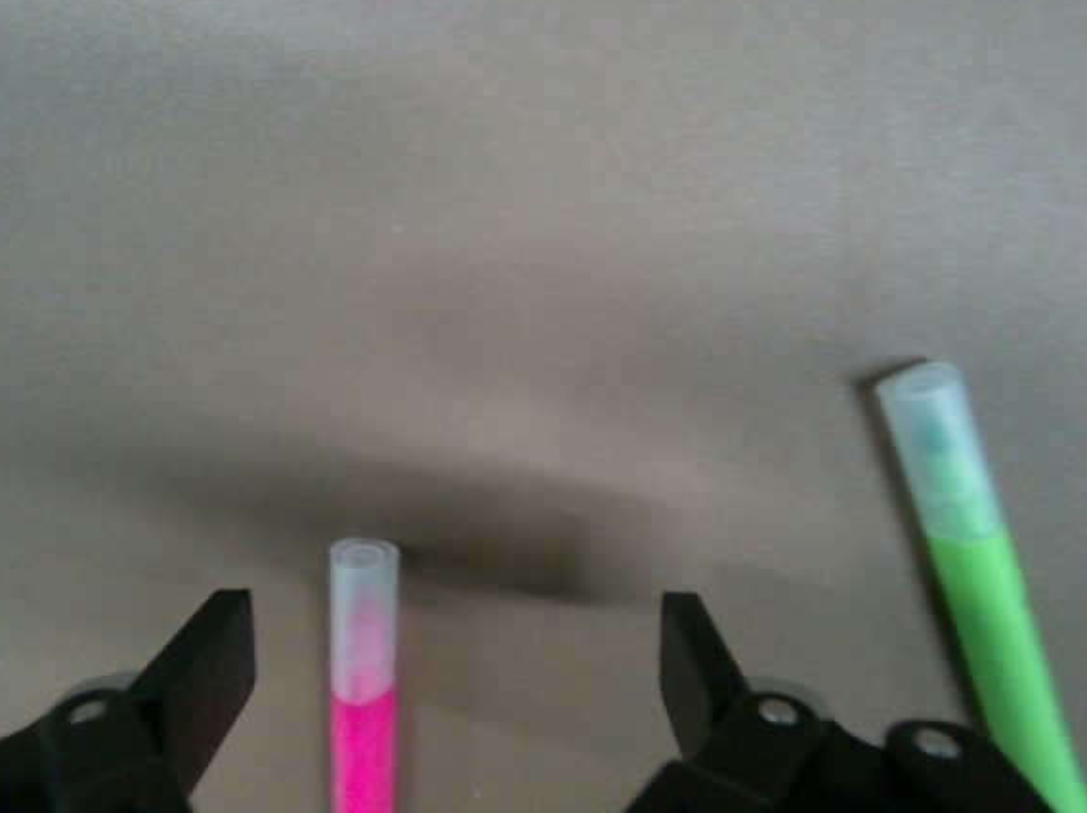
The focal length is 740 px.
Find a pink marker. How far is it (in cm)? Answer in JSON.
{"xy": [360, 563], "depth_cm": 16.8}
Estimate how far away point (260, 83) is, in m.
0.144
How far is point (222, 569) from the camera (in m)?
0.175
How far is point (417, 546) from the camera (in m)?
0.171
